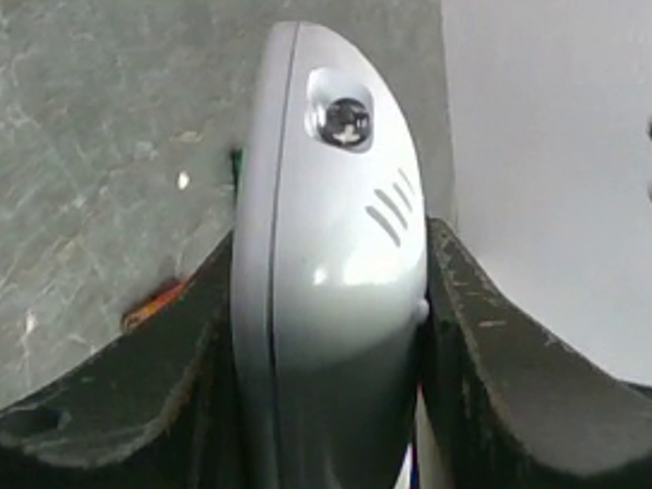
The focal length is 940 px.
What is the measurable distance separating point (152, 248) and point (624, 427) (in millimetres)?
271

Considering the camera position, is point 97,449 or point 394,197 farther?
point 394,197

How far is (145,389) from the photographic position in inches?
3.40

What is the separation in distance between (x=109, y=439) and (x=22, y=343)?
206 millimetres

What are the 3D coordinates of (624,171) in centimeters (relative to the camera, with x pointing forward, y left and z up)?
(78.4, -25.2, 6.2)

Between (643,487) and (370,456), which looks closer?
(643,487)

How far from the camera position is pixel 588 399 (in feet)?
0.273

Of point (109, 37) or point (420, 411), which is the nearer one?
point (420, 411)

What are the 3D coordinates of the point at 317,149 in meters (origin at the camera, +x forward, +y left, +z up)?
(0.106, 0.001, 0.011)

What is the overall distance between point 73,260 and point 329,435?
19.4cm

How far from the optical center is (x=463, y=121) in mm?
811

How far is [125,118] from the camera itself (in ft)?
1.031

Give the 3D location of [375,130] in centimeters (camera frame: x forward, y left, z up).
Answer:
(11.1, -0.6, 1.4)

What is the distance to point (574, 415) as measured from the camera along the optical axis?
79 mm

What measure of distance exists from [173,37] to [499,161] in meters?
0.512

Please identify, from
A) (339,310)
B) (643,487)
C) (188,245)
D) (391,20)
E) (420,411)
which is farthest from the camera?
(391,20)

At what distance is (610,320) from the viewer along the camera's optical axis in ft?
2.699

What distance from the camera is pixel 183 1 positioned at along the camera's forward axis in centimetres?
35.2

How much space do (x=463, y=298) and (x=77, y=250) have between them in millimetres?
200

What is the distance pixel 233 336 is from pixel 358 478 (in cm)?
2.4

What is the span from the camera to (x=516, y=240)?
2.715 ft

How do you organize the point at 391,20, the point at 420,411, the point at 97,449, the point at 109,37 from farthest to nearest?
1. the point at 391,20
2. the point at 109,37
3. the point at 420,411
4. the point at 97,449

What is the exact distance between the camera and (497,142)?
0.808 meters
